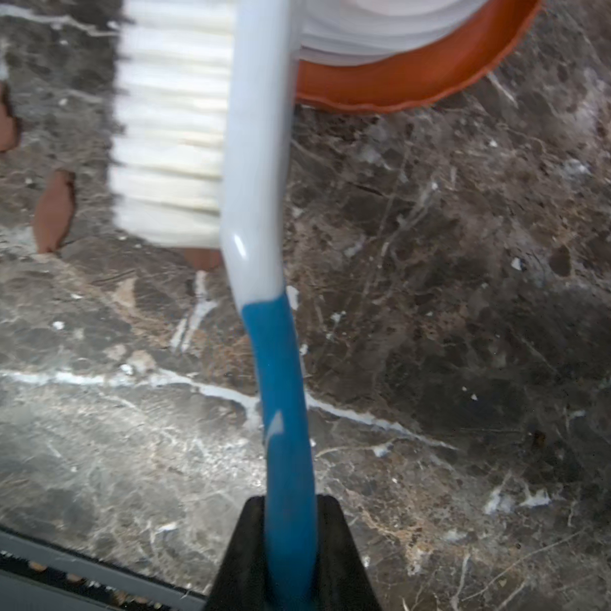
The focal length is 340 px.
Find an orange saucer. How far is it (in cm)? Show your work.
Location: (411, 84)
Edge pixels: (303, 102), (525, 31)
Apparent span = sqrt((525 - 303)^2 + (102 - 31)^2) = 233 px
Physical span ≈ 11.9 cm
Depth = focal length * physical span / apparent span = 340 * 11.9 / 233 = 17.4 cm
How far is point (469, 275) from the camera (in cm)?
20.0
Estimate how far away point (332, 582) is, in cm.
6.3
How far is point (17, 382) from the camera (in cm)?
17.1
